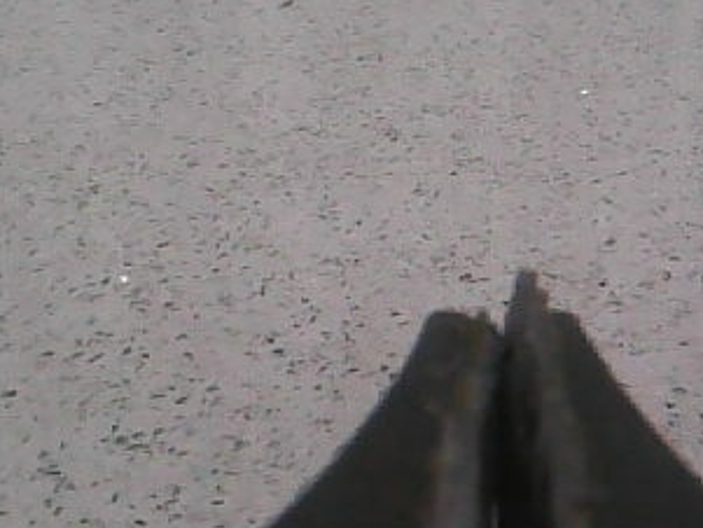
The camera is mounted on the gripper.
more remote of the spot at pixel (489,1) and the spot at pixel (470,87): the spot at pixel (489,1)
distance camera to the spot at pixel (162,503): 22.1 centimeters
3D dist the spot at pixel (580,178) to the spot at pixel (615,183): 1.0 centimeters
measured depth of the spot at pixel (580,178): 31.7 centimeters
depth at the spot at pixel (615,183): 31.4 centimeters
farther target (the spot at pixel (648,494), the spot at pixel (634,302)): the spot at pixel (634,302)
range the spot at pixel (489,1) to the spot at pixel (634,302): 21.2 centimeters
